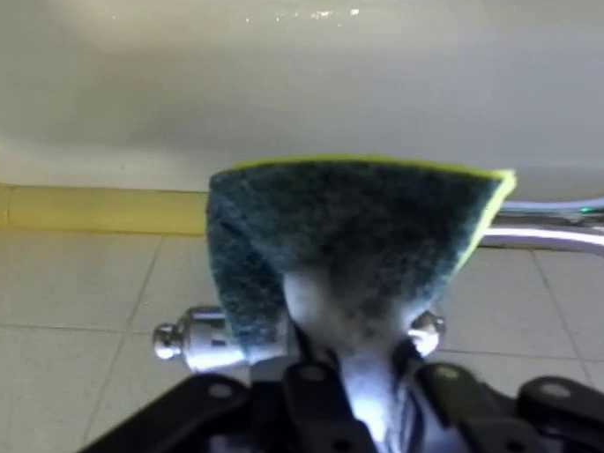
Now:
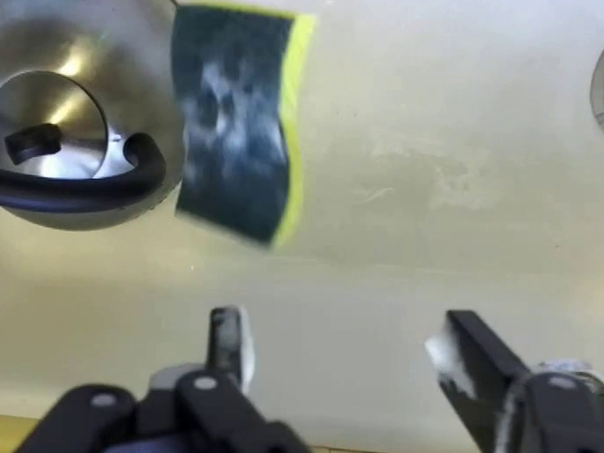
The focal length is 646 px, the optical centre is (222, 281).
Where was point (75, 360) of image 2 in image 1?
[177, 126]
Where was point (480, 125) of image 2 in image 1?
out of view
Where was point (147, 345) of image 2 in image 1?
[260, 110]
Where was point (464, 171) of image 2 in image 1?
out of view
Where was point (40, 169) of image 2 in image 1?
out of view
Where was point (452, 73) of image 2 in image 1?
out of view
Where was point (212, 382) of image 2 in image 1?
on the gripper
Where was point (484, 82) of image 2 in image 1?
out of view
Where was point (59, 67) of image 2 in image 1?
out of view
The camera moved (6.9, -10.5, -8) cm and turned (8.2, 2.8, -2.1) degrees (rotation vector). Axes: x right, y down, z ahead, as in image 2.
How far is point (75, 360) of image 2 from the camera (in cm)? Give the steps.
Match in image 1: (177, 126)
Lens distortion: small
Without the rotation = (177, 126) rotated by (-8.2, -2.8, 2.1) degrees = (150, 219)
Shift in y = 219 − 360 = -141 px
Pixels from centre = 219 − 281 = -62 px
Depth = (focal length × move down − pixels from centre × move ahead) ÷ shift = (646 × (-10.5) − (-62) × (-8)) ÷ (-141) = (-6783 − 496) ÷ (-141) = -7279 ÷ (-141) = 51.6 cm
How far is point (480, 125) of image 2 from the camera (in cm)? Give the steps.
Match in image 1: out of view, so can't triangulate
Depth by eye ≈ 50.6 cm
